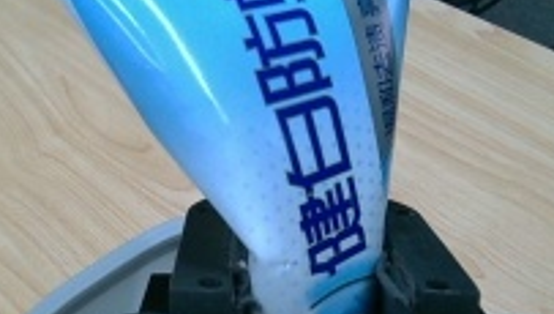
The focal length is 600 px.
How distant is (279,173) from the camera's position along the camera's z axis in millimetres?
79

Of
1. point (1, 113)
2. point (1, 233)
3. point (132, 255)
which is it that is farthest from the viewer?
point (1, 113)

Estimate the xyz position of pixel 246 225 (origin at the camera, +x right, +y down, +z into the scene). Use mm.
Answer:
(-4, 9, 80)

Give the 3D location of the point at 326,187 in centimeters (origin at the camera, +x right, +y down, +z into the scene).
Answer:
(0.7, 0.4, 8.2)

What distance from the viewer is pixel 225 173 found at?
3.08 inches

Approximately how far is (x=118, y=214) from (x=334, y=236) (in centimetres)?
24.9

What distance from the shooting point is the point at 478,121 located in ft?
1.168

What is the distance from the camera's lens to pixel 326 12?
8.2cm

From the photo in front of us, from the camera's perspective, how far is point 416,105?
0.367 metres

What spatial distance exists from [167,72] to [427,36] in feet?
1.190

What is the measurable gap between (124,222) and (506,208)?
199 millimetres

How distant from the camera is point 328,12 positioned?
0.270ft

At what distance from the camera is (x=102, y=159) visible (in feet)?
1.118

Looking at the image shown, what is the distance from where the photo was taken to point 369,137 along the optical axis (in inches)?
3.33

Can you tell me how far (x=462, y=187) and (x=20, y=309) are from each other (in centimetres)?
23.5

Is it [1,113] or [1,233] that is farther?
[1,113]

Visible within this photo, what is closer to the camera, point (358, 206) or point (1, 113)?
point (358, 206)
